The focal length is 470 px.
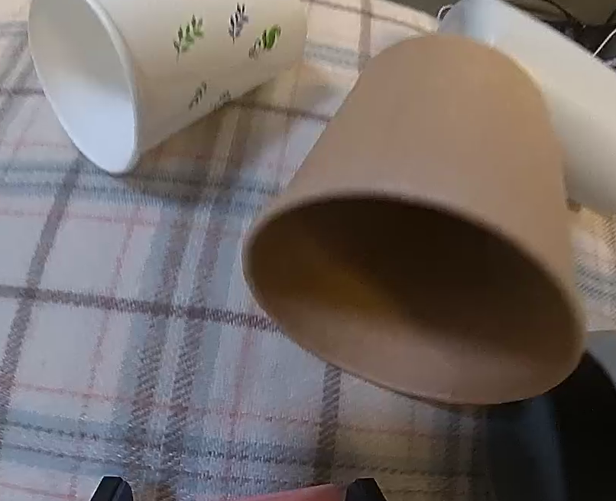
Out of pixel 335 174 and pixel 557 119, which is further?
pixel 557 119

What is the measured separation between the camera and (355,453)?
0.137 m

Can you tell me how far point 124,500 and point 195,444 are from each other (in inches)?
1.37

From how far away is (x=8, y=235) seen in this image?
0.139m

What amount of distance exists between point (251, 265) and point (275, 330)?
1.45 inches

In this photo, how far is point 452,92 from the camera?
0.109 m

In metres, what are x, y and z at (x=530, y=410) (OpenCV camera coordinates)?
(0.086, 0.054, 0.157)

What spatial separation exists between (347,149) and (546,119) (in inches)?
2.79

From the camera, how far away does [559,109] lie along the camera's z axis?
0.535 feet

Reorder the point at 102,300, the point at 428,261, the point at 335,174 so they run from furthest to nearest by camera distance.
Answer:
the point at 428,261, the point at 102,300, the point at 335,174

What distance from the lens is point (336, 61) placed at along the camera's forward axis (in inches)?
8.41

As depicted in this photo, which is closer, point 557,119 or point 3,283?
point 3,283

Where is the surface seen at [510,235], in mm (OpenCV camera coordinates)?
(36, -4, 79)

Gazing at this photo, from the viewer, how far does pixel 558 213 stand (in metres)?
0.098

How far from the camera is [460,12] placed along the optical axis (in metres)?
0.172

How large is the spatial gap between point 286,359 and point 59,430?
7.4 centimetres

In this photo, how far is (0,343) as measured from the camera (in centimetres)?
12.3

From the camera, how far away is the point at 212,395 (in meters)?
0.134

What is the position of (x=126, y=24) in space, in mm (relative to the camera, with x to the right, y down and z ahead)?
(-44, -63, 110)

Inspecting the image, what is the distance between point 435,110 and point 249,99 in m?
0.105

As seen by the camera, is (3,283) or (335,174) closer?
(335,174)

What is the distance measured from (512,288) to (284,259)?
0.069 meters

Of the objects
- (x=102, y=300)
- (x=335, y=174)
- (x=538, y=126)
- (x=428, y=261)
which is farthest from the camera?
(x=428, y=261)
